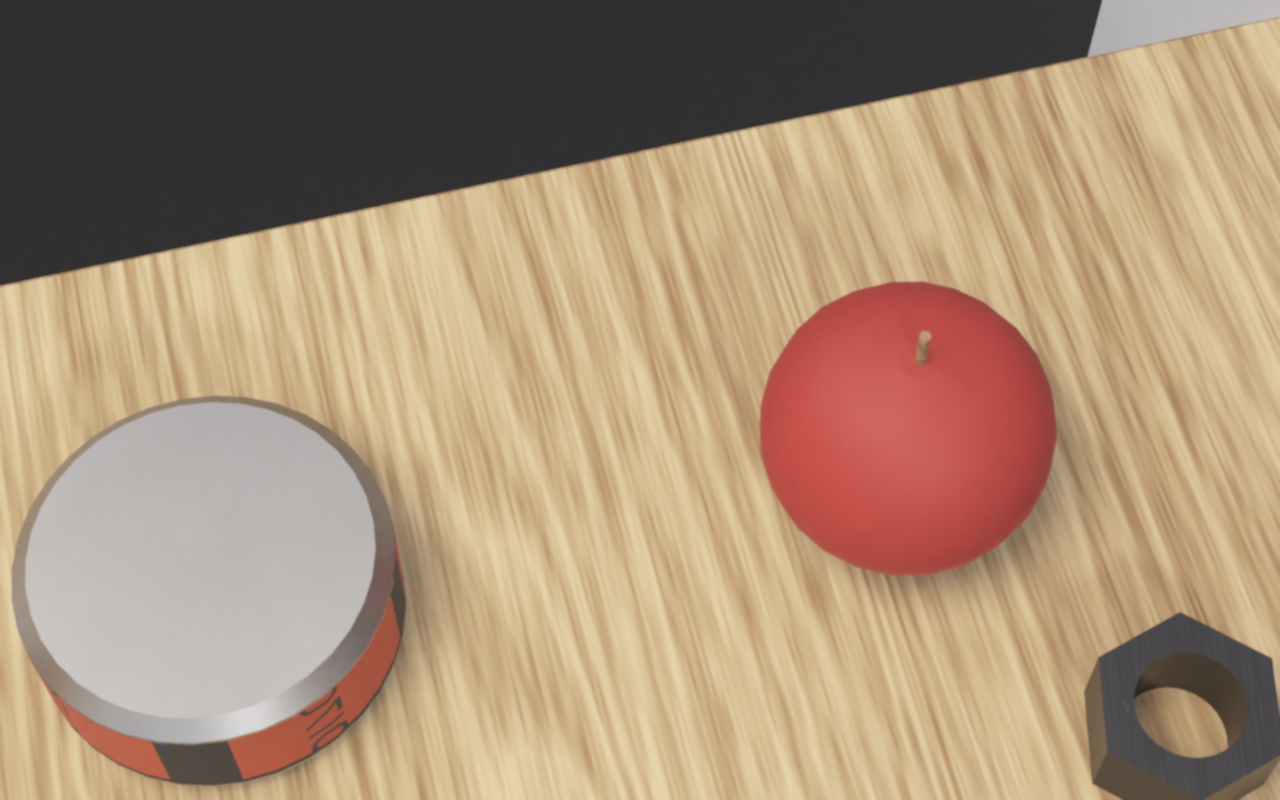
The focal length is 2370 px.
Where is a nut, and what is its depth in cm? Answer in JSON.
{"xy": [1201, 674], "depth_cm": 53.4}
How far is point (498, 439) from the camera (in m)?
0.58
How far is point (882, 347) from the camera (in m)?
0.52
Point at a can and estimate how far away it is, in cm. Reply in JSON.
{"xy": [210, 590], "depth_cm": 51.9}
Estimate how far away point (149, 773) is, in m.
0.53
